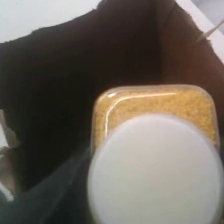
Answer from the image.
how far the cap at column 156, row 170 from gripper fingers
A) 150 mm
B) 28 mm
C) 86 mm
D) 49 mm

D

